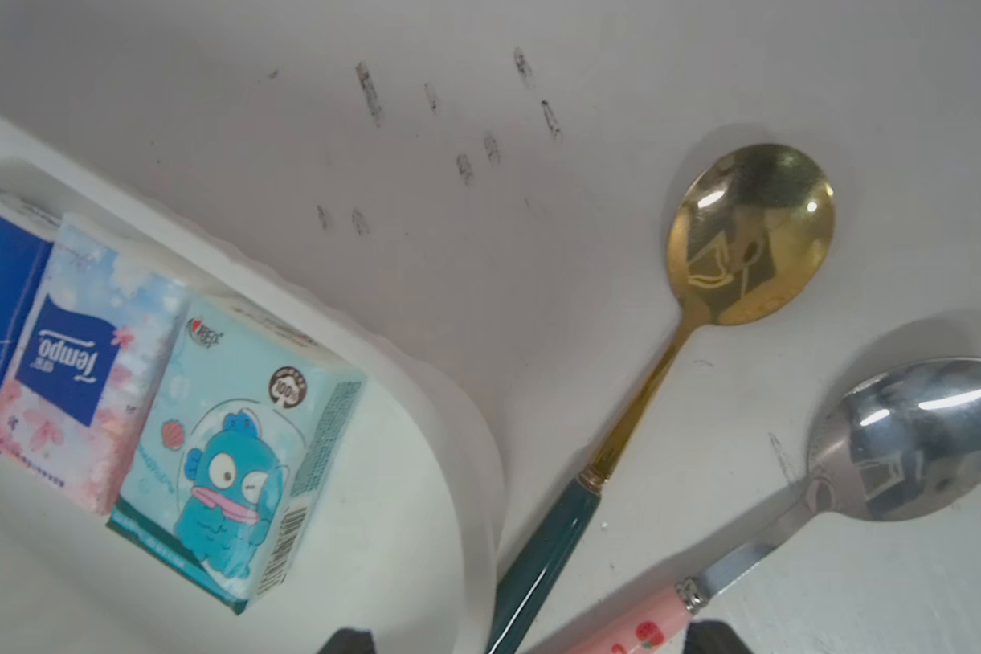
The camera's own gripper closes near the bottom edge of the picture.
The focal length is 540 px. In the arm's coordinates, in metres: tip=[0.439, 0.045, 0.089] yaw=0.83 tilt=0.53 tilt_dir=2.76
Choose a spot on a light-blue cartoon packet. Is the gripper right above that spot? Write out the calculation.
Light-blue cartoon packet: at (259, 397)
Where the gripper would land: (547, 517)
Gap right in the image ≈ -0.081 m
Gap up in the image ≈ 0.035 m
Image right, in the arm's axes = (cos(yaw), sin(yaw)) = (cos(0.83), sin(0.83)) = (0.675, 0.738)
Image up, in the arm's axes = (-sin(yaw), cos(yaw)) = (-0.738, 0.675)
Move = gap right * image right + gap up * image up = -0.081 * (0.675, 0.738) + 0.035 * (-0.738, 0.675) = (-0.081, -0.036) m
New position = tip + move = (0.439, 0.045) + (-0.081, -0.036) = (0.358, 0.009) m
Length of the move = sqrt((-0.081)^2 + (-0.036)^2) = 0.089 m
Lined up (within 0.02 m)? 0.089 >= 0.02, so no
